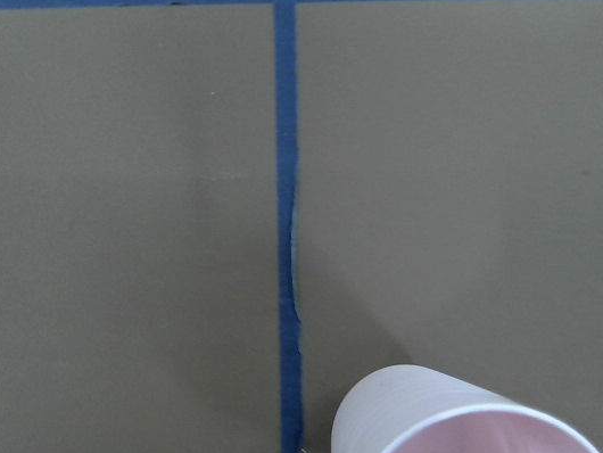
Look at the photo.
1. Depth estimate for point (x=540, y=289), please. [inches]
9.2
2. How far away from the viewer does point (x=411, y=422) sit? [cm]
17.0
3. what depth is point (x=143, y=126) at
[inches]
9.1
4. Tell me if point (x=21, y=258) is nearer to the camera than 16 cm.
Nope.
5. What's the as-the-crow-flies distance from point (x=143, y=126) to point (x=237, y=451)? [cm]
14.8
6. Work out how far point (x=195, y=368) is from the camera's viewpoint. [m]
0.231
